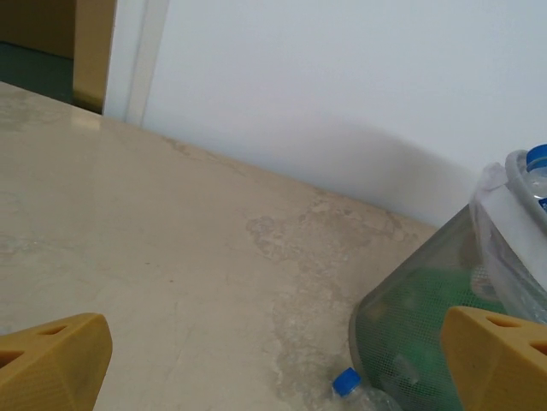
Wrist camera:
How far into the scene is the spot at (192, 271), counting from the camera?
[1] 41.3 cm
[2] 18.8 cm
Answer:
1
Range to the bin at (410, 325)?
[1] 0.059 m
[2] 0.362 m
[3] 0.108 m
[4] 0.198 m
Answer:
2
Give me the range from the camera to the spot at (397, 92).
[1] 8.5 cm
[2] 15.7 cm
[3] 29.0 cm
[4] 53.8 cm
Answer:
4
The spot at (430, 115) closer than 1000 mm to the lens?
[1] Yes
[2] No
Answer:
1
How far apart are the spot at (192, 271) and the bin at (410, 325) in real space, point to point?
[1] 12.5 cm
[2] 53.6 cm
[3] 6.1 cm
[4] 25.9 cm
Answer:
4
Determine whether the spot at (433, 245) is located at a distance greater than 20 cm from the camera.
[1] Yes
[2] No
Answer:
1
